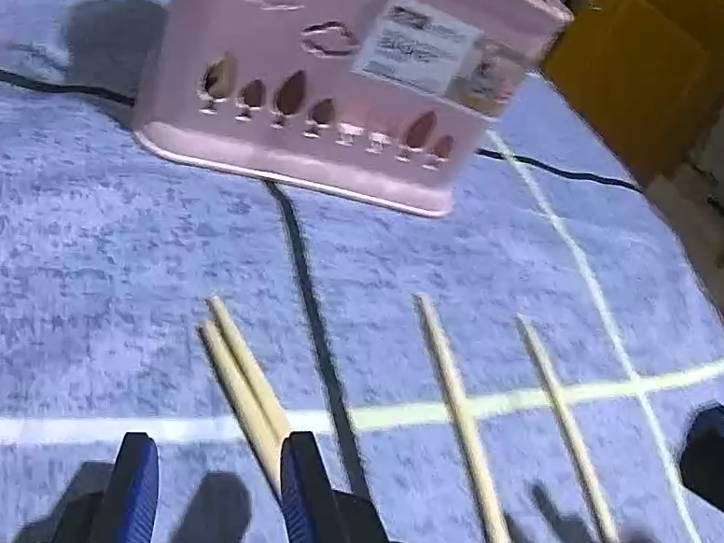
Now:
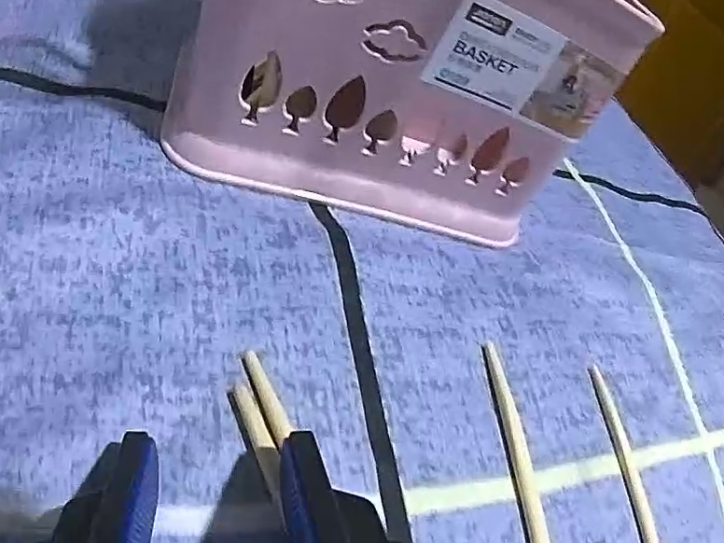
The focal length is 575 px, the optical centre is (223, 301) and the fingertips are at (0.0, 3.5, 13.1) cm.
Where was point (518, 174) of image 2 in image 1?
[444, 151]
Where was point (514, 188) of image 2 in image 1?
[442, 164]
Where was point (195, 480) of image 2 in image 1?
[172, 398]
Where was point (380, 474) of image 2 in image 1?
[328, 396]
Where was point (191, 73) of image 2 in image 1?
[158, 72]
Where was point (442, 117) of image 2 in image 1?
[374, 102]
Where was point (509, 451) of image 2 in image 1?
[443, 381]
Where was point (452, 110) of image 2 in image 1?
[383, 96]
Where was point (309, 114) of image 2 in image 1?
[259, 103]
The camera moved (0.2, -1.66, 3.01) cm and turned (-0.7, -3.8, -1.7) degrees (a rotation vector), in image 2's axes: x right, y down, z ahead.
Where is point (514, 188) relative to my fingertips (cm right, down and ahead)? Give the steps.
Same point in image 1: (442, 164)
Lens distortion: noticeable, but triangulation still works here
Corrected for the turn = (442, 164) rotated by (0.7, 3.8, 1.7) degrees = (492, 160)
Shift in y = 160 - 188 = -28 px
Pixels from centre = 160 - 301 = -141 px
Depth = (focal length * move down - pixels from centre * move ahead) / shift = (575 * (-1.66) - (-141) * 3.01) / (-28) = (-954.5 - (-424.41)) / (-28) = -530.09 / (-28) = 18.9 cm
Right of the camera ~ 10.7 cm
Down from the camera ~ -4.1 cm
Offset = (right, down, depth) - fingertips = (10.7, -4.1, 18.9) - (0.0, 3.5, 13.1) = (10.7, -7.6, 5.8) cm
Would closing now pinch that exact spot? no
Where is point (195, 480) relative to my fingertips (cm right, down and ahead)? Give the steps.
Same point in image 1: (172, 398)
Lens distortion: small
Corrected for the turn = (172, 398) rotated by (0.7, 3.8, 1.7) degrees = (208, 389)
Shift in y = 389 - 480 = -91 px
Pixels from centre = 389 - 301 = 88 px
Depth = (focal length * move down - pixels from centre * move ahead) / shift = (575 * (-1.66) - 88 * 3.01) / (-91) = (-954.5 - 264.88) / (-91) = -1219.38 / (-91) = 13.4 cm
Right of the camera = (x - centre x) * depth / focal length = (195 - 223) * 13.4 / 575 = -0.7 cm
Down from the camera = (y - centre y) * depth / focal length = (480 - 301) * 13.4 / 575 = 4.2 cm
Offset = (right, down, depth) - fingertips = (-0.7, 4.2, 13.4) - (0.0, 3.5, 13.1) = (-0.7, 0.7, 0.3) cm
Would closing now pinch that exact spot? yes
